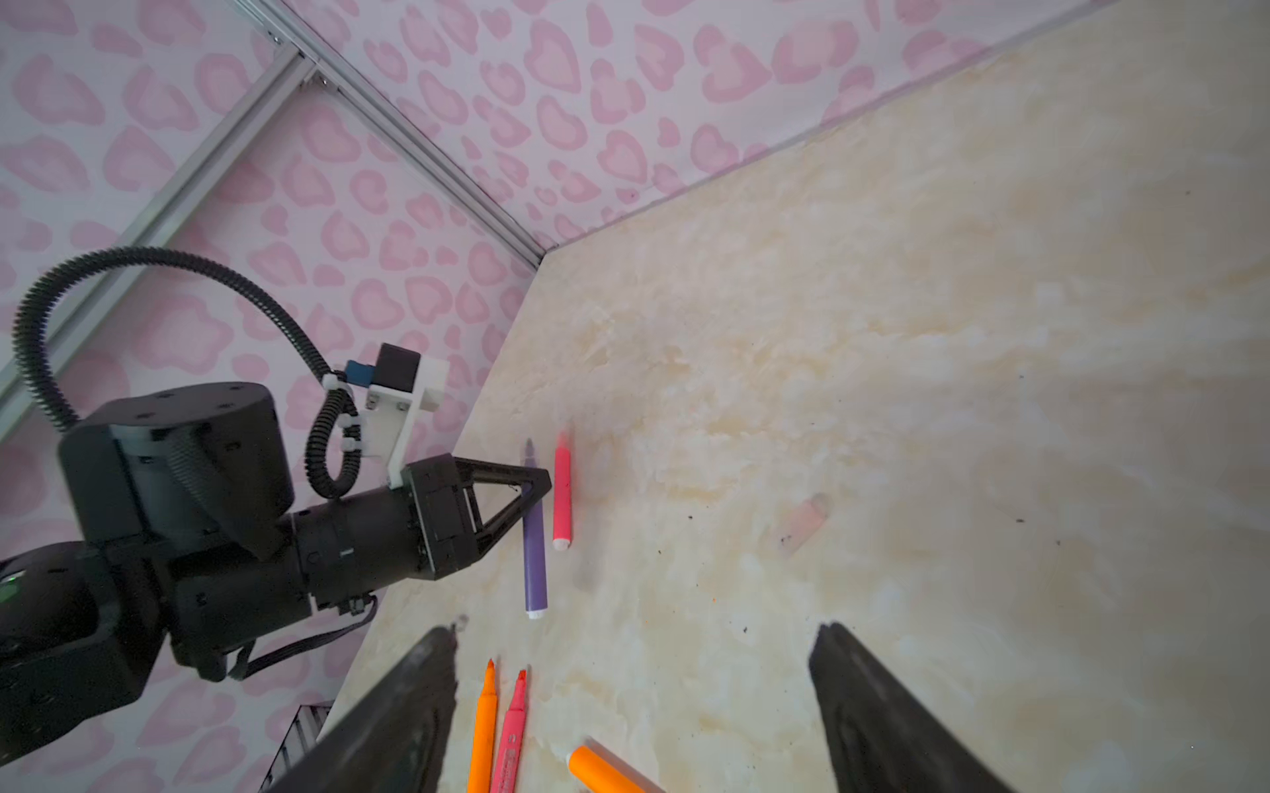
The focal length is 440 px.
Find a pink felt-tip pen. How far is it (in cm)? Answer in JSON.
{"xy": [562, 527], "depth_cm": 40.0}
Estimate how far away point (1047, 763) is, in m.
0.169
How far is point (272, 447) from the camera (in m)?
0.216
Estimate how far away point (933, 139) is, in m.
0.337
